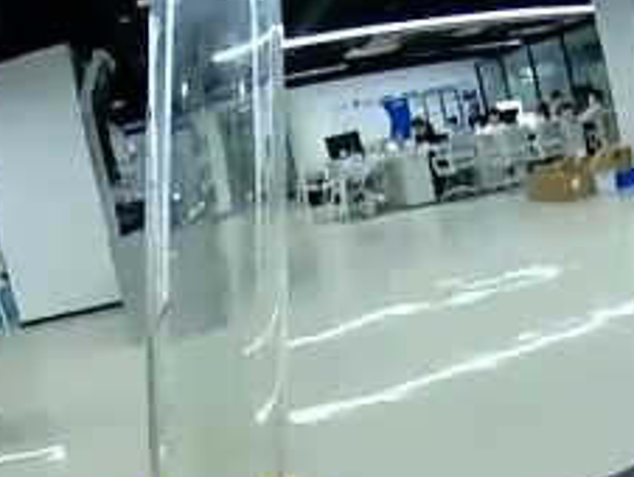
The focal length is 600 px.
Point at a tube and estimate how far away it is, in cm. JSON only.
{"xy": [220, 192], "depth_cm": 9.7}
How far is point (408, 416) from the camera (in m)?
2.192
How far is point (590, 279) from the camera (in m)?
3.123
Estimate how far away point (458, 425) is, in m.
2.031
